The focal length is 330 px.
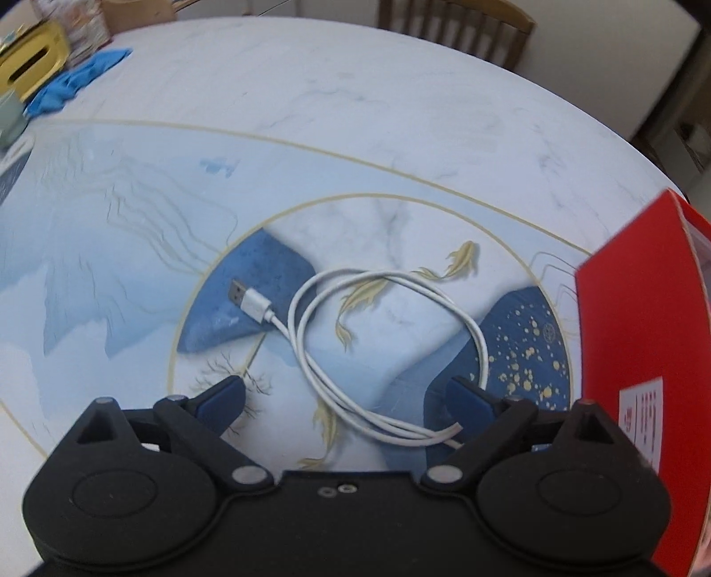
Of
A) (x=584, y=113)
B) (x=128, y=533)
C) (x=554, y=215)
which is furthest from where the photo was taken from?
(x=584, y=113)

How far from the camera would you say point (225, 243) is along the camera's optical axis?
20.0cm

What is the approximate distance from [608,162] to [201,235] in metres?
0.437

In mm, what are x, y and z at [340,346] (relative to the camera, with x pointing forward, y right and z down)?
(179, -5, 23)

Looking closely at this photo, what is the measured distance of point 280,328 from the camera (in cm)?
17.8

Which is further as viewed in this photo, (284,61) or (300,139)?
(284,61)

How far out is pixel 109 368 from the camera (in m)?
0.162

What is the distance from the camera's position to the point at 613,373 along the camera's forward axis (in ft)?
0.484

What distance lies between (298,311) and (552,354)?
6.41 inches

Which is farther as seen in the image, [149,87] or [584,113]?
[584,113]

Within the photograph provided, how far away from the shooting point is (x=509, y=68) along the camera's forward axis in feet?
2.324

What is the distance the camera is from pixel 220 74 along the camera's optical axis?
0.938 ft

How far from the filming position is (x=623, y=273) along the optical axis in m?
0.151

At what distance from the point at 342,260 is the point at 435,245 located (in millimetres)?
62

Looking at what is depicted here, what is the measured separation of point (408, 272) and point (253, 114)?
0.658 ft

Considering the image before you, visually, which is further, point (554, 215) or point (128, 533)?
point (554, 215)

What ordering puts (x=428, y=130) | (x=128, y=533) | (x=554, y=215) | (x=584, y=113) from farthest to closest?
(x=584, y=113)
(x=428, y=130)
(x=554, y=215)
(x=128, y=533)

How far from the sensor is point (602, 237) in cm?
23.0

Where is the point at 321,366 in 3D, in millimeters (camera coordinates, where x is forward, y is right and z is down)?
(174, -15, 33)

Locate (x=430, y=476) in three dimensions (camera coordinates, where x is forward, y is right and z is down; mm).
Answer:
(60, 17, 35)

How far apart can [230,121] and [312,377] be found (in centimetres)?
23.2

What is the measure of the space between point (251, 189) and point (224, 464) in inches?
7.81

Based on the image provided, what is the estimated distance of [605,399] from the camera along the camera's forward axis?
150 millimetres
